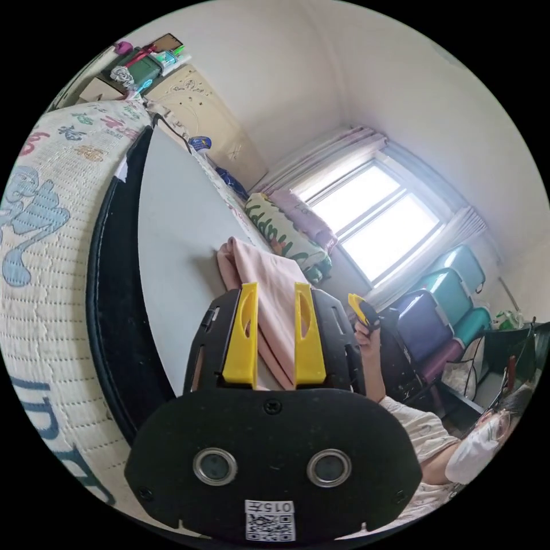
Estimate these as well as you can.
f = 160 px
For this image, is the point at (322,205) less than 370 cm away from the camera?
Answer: Yes.
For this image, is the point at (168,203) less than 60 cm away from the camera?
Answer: Yes.
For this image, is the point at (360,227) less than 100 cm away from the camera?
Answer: No.
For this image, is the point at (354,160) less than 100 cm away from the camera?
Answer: No.
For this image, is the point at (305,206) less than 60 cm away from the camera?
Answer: No.
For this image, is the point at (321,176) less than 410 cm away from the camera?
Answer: Yes.
